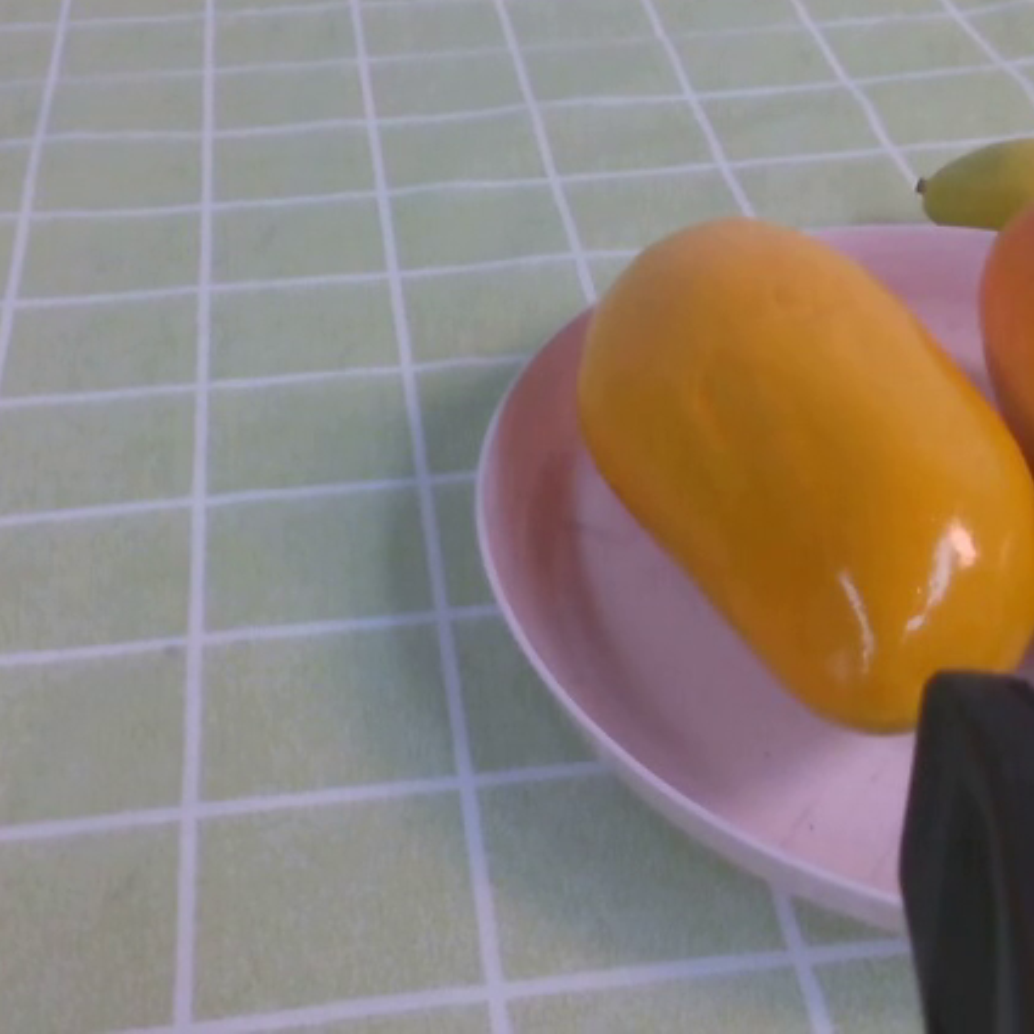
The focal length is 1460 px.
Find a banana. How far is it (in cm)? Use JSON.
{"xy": [991, 183], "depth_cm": 35.1}
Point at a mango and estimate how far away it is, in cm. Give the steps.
Pixel: (774, 414)
Edge pixels: (693, 578), (945, 355)
Size in the image = √((945 − 693)² + (578 − 355)²) = 337 px
Real size ≈ 6.0 cm
Depth = focal length × real size / size in the image = 1460 × 6.0 / 337 = 26.0 cm
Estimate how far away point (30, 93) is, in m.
0.451
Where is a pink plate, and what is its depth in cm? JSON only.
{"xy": [789, 791], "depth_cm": 25.2}
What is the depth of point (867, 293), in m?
0.267
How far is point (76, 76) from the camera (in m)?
0.458
